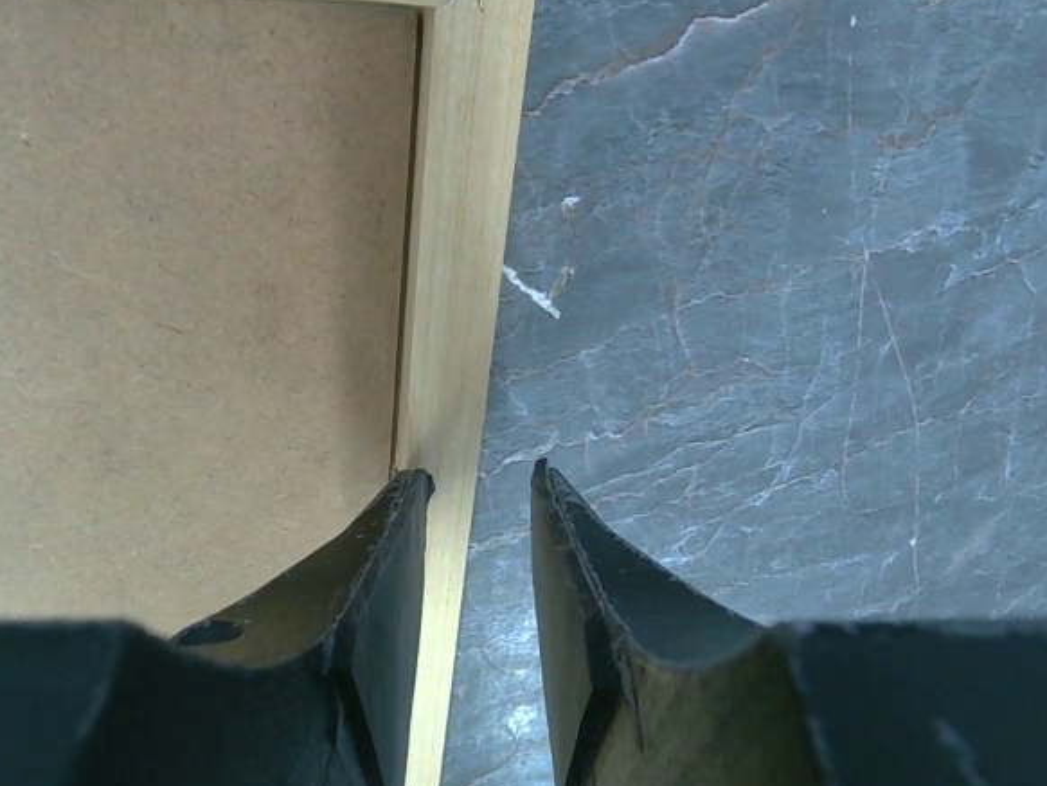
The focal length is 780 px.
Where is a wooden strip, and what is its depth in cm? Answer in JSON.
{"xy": [481, 26], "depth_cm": 11.9}
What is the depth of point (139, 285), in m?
0.13
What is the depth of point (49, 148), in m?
0.11
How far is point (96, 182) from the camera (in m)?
0.12
